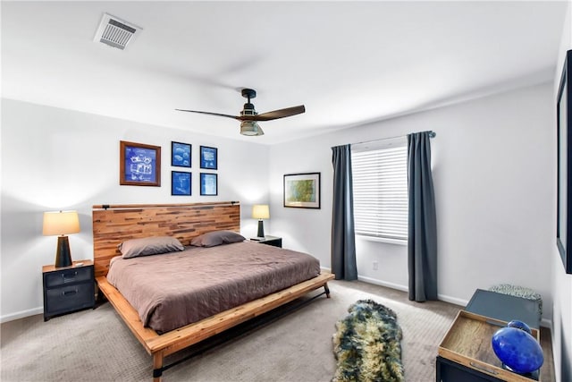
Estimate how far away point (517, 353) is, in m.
1.18
